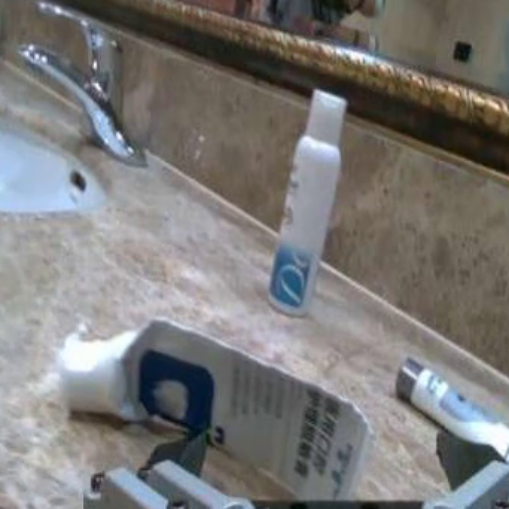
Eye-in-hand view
Query: Set the gripper width for the blue label: how wide is it in cm? Leave out the unit.
Result: 3.1
Query: How far into the scene is the small thin tube, counting from the camera in cm? Leave out the unit.
Result: 32.7
Query: Camera distance of the blue label in cm? Leave out the unit.
Result: 40.7
